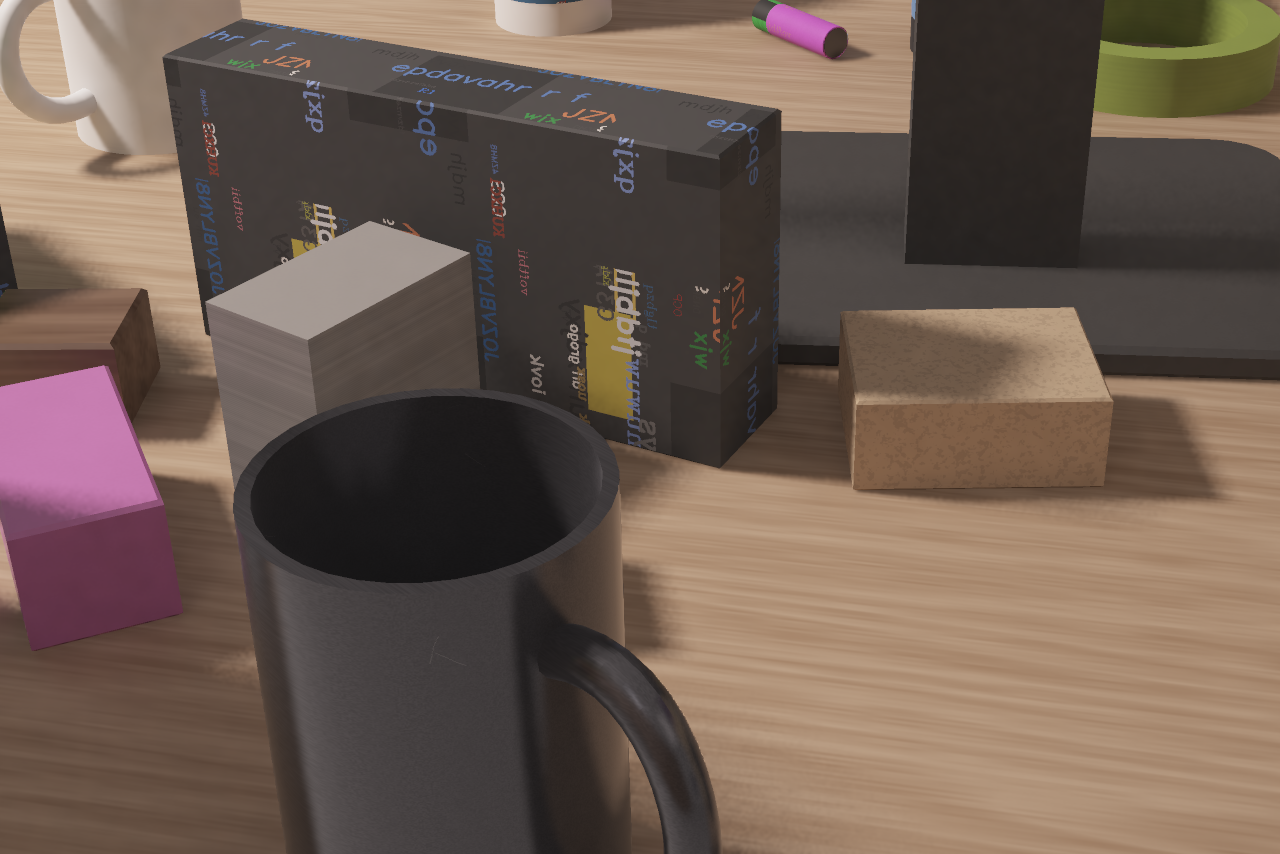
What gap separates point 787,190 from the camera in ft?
2.204

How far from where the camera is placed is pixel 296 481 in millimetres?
358

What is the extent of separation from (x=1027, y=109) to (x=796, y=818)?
27.0 centimetres

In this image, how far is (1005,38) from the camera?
57.7 centimetres

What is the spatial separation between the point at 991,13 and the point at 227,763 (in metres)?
0.317

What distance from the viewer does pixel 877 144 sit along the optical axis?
2.318 ft

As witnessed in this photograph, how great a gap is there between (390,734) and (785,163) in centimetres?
40.8

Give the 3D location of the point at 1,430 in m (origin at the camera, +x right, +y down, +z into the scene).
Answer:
(-0.164, 0.001, 0.490)

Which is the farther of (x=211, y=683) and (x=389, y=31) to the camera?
(x=389, y=31)

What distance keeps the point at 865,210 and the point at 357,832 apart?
1.217ft

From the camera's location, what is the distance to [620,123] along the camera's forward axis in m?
0.504

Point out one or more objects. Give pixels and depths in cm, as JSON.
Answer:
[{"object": "block", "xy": [80, 337], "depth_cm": 54.5}, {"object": "battery", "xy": [800, 28], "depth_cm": 82.0}]

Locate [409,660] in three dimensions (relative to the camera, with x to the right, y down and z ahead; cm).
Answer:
(-3.8, 3.9, 31.7)

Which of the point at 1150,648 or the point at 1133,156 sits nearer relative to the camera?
the point at 1150,648

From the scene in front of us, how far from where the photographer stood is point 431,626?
313 mm

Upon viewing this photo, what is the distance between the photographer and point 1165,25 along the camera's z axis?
819 mm

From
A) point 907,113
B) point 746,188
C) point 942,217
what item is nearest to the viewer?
point 746,188

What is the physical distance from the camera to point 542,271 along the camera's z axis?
1.733 feet
